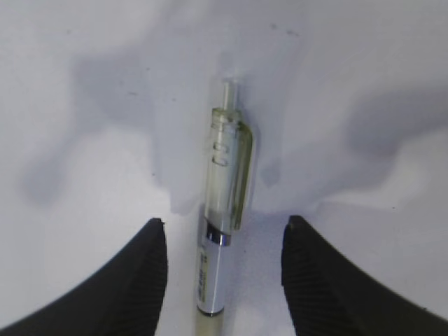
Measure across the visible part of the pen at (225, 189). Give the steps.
True span ≈ 9.4 cm
Endpoints: (212, 317), (236, 87)
Span in pixels = √((236 - 212)² + (317 - 87)²) = 231 px
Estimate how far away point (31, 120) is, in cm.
13.0
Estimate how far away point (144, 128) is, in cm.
13.0
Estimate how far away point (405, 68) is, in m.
0.122
